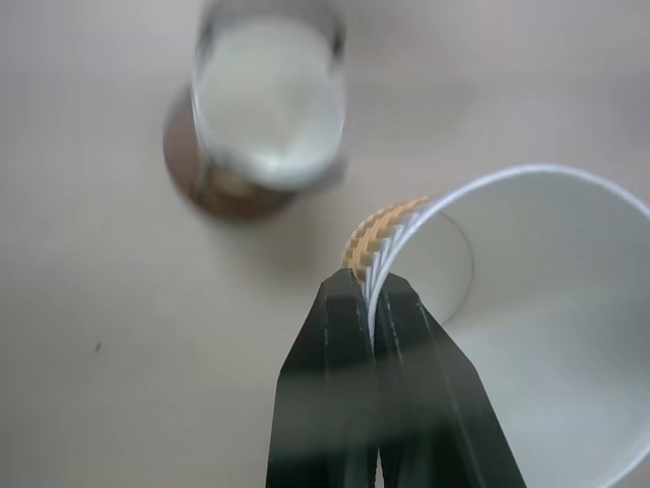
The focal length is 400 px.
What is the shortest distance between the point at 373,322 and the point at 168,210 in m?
0.24

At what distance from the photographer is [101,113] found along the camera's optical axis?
0.27 m

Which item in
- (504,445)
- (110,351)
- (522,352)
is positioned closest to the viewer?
(504,445)

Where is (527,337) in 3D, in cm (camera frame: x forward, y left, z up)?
(12.5, -6.5, -2.9)

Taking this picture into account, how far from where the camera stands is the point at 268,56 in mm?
207

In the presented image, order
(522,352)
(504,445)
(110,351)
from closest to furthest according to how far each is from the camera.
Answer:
(504,445)
(522,352)
(110,351)

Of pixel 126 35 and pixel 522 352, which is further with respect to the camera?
pixel 126 35

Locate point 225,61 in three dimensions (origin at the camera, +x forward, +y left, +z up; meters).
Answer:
(0.197, 0.047, 0.091)

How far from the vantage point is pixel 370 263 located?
0.264 feet

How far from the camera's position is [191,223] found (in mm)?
291

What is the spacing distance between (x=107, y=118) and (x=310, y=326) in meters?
0.27

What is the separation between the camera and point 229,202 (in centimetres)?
29.9

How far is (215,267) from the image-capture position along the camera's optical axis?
11.71 inches

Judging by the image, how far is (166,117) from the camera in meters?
0.28

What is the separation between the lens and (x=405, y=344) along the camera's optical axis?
0.216 feet

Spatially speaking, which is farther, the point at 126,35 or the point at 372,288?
the point at 126,35

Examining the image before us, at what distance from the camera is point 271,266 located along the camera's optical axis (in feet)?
1.03

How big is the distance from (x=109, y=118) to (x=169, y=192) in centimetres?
6.3

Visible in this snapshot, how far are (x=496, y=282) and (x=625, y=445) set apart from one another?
6.4 cm

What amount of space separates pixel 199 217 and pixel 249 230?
0.125 feet

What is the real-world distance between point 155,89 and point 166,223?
0.10 metres

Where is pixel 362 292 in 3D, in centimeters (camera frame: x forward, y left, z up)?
(7.9, -0.8, -0.9)
